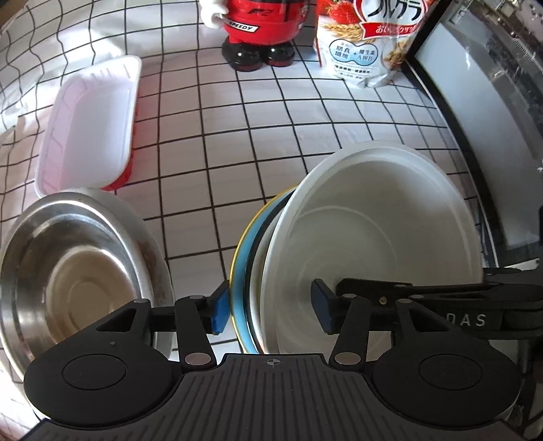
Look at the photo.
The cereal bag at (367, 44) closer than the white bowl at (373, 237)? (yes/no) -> no
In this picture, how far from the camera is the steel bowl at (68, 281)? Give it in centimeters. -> 17.3 centimeters
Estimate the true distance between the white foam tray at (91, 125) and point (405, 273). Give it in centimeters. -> 34.7 centimeters
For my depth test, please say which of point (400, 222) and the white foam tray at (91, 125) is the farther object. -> the white foam tray at (91, 125)
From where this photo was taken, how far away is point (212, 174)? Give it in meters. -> 0.231 meters
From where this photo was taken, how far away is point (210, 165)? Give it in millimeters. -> 233 millimeters
